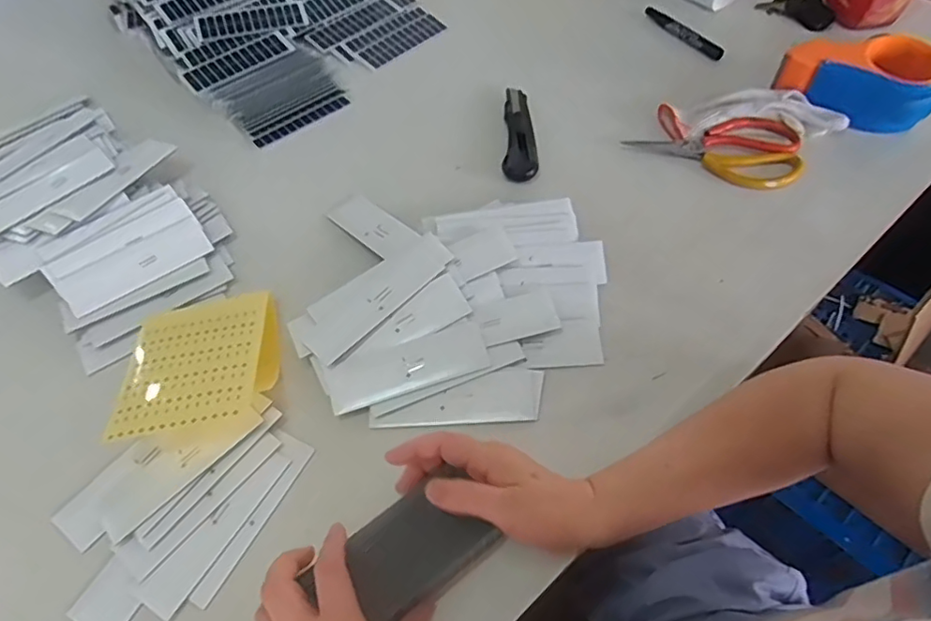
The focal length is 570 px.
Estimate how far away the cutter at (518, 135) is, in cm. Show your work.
Opposite edges: (520, 90), (519, 183)
Physical size parallel to the image plane: about 10.5 cm
Apparent size = sqrt((520 - 519)^2 + (183 - 90)^2) = 93 px
Depth = focal length * physical size / apparent size = 570 * 10.5 / 93 = 64.4 cm
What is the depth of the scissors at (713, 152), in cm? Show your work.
Opposite edges: (621, 144), (800, 144)
Physical size parallel to the image plane: about 19.2 cm
Apparent size = 800 - 621 = 179 px
Depth = focal length * physical size / apparent size = 570 * 19.2 / 179 = 61.1 cm
